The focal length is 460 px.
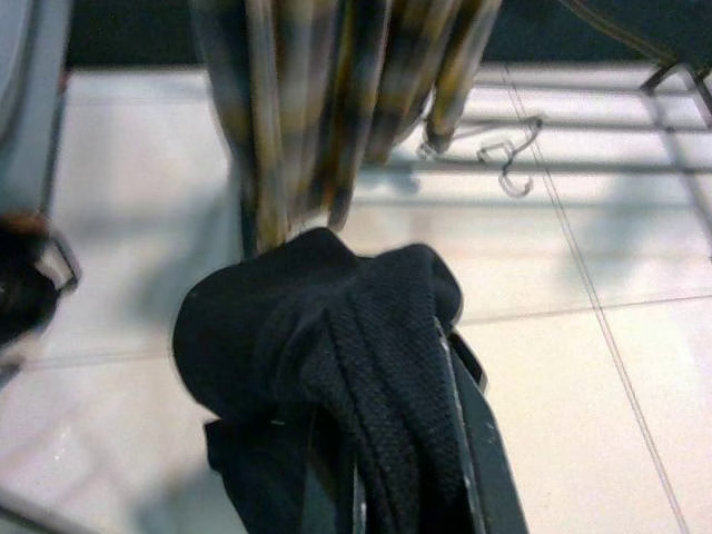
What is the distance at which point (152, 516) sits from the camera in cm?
64.2

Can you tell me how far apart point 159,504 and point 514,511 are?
73.7 centimetres

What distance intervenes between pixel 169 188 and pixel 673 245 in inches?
41.89

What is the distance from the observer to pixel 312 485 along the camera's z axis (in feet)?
0.212

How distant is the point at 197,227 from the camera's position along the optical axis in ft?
2.838

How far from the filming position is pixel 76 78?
97.9 centimetres

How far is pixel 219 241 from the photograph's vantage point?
85.6 cm

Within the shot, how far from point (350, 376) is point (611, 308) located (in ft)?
3.154

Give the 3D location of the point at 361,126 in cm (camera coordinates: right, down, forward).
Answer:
(0.2, -17.1, 56.1)

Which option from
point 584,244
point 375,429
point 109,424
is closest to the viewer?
point 375,429

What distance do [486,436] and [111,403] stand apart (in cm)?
77.1

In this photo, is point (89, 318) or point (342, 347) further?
point (89, 318)

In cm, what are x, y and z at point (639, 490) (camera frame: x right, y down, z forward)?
(46.2, 37.3, 74.8)

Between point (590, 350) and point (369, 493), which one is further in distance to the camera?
point (590, 350)

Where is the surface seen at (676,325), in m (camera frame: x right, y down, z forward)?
(0.627, 0.120, 0.894)

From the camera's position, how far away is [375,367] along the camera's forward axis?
0.235ft

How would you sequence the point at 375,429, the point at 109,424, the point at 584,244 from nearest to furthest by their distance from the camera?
the point at 375,429, the point at 109,424, the point at 584,244

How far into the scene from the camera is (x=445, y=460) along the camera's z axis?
62mm

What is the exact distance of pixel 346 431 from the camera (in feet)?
0.218

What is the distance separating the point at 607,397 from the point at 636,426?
2.56 inches

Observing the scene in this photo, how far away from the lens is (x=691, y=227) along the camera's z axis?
101.5cm

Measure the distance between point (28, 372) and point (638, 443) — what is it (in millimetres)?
1009

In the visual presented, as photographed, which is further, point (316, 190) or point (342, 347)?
point (316, 190)
